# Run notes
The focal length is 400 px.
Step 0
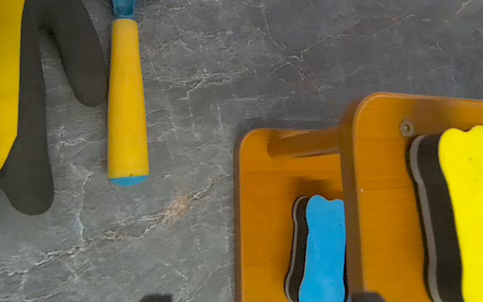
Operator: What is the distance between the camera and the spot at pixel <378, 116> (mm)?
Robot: 175
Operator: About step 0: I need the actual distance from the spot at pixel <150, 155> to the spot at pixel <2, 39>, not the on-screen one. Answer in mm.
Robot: 110
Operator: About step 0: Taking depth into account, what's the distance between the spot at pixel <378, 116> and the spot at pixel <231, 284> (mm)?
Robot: 170
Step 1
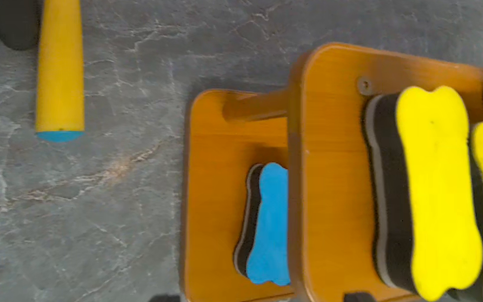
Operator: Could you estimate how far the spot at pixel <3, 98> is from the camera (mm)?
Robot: 227
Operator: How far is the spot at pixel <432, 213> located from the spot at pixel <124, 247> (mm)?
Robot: 182
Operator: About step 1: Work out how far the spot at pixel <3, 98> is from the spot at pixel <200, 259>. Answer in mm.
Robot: 149
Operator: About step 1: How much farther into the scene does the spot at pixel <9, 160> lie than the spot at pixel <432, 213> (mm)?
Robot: 84
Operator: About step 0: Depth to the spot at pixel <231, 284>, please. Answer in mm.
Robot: 295
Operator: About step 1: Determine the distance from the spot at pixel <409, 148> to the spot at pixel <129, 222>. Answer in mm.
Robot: 179
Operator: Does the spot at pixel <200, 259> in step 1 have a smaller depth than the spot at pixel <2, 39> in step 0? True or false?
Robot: false
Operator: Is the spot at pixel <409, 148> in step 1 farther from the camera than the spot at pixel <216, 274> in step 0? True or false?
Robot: false
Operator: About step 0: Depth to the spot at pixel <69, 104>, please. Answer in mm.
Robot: 260
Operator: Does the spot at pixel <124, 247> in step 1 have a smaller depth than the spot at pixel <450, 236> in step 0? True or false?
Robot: false
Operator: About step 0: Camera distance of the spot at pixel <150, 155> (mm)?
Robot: 277
